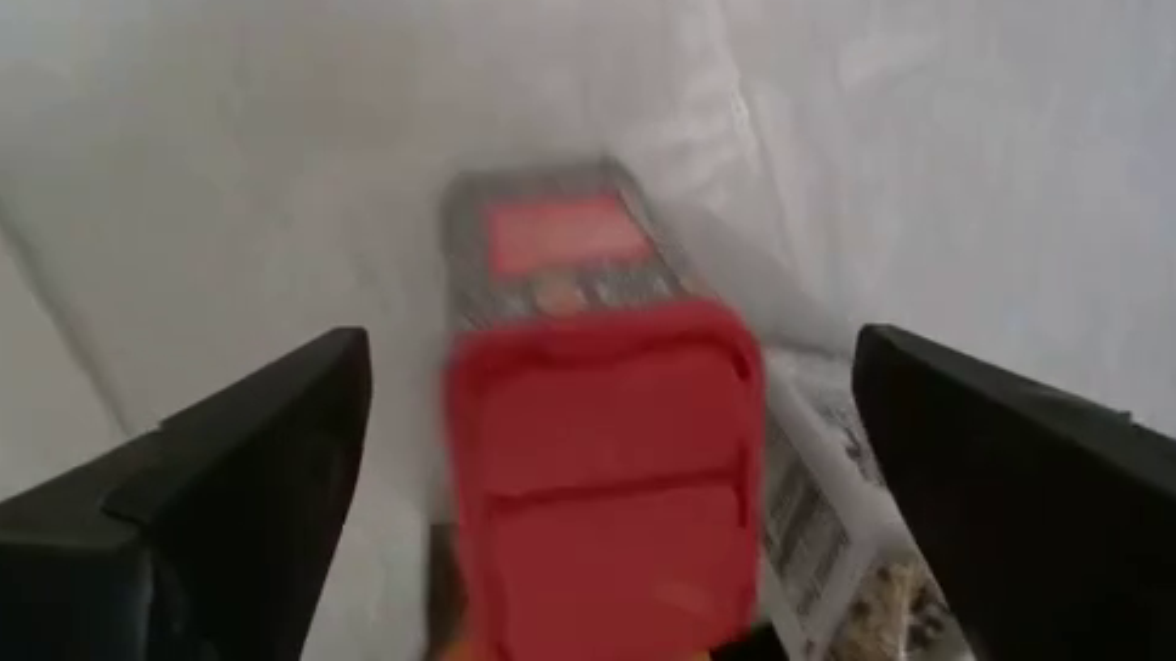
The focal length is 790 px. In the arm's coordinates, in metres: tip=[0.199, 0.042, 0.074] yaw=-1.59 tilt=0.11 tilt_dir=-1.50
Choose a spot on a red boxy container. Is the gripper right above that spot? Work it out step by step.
Red boxy container: pixel (596, 455)
Where the gripper would land: (621, 364)
Error right in the picture ≈ -0.005 m
Error up in the picture ≈ -0.009 m
Picture right, in the arm's axes = (cos(yaw), sin(yaw)) = (cos(-1.59), sin(-1.59)) = (-0.019, -1.000)
Picture up, in the arm's axes = (-sin(yaw), cos(yaw)) = (1.000, -0.019)
Move = error right × picture right + error up × picture up = -0.005 × (-0.019, -1.000) + (-0.009) × (1.000, -0.019) = (-0.009, 0.005) m
Target = tip + move = (0.199, 0.042) + (-0.009, 0.005) = (0.190, 0.047) m
Distance to move = √((-0.009)² + 0.005²) = 0.010 m
Lined up (within 0.02 m)? 0.010 < 0.02, so yes
